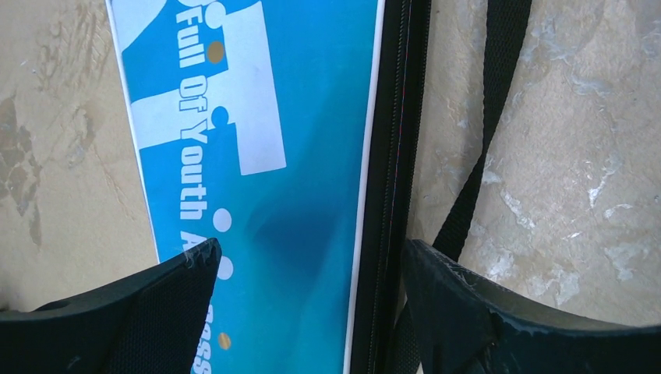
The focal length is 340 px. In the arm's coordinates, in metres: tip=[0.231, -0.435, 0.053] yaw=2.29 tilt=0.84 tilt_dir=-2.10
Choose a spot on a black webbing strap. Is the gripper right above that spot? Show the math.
Black webbing strap: pixel (501, 15)
Where the gripper would land: (318, 246)
Gap right in the image: about 0.075 m
Gap up in the image: about 0.103 m
Image right, in the arm's axes = (cos(yaw), sin(yaw)) = (cos(2.29), sin(2.29)) = (-0.659, 0.752)
Image up, in the arm's axes = (-sin(yaw), cos(yaw)) = (-0.752, -0.659)
Move = gap right * image right + gap up * image up = 0.075 * (-0.659, 0.752) + 0.103 * (-0.752, -0.659) = (-0.127, -0.011) m
Goal = tip + move = (0.231, -0.435) + (-0.127, -0.011) = (0.104, -0.446) m
Distance to move = sqrt((-0.127)^2 + (-0.011)^2) = 0.127 m
Lined up (within 0.02 m)? 0.127 >= 0.02, so no
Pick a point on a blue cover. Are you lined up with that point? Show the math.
Blue cover: pixel (246, 70)
Where the gripper would land: (318, 246)
Gap right in the image: about -0.042 m
Gap up in the image: about 0.083 m
Image right, in the arm's axes = (cos(yaw), sin(yaw)) = (cos(2.29), sin(2.29)) = (-0.659, 0.752)
Image up, in the arm's axes = (-sin(yaw), cos(yaw)) = (-0.752, -0.659)
Move = gap right * image right + gap up * image up = -0.042 * (-0.659, 0.752) + 0.083 * (-0.752, -0.659) = (-0.035, -0.086) m
Goal = tip + move = (0.231, -0.435) + (-0.035, -0.086) = (0.196, -0.521) m
Distance to move = sqrt((-0.035)^2 + (-0.086)^2) = 0.093 m
Lined up (within 0.02 m)? 0.093 >= 0.02, so no
